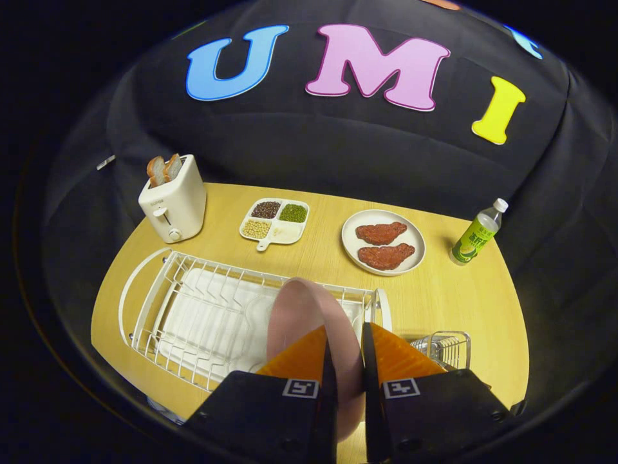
<question>Depth of the surface at x=219, y=226 from the viewer? No need to be exact. Don't use digits.</question>
<answer>fifty-two centimetres</answer>
<question>I'd like the distance from the camera to the surface at x=322, y=223. No need to be exact. Don't use digits.</question>
<answer>fifty-four centimetres</answer>
<question>What's the camera's distance to the surface at x=281, y=385? No need to be exact. Don't use digits.</question>
<answer>six centimetres</answer>
<question>Which one is closer to the lens, the surface at x=449, y=202 or the surface at x=403, y=337, in this image?</question>
<answer>the surface at x=403, y=337</answer>
<question>Give the 3D distance separating the surface at x=322, y=223 and the surface at x=403, y=337. No need to be exact. Don't use digits.</question>
<answer>thirty-six centimetres</answer>
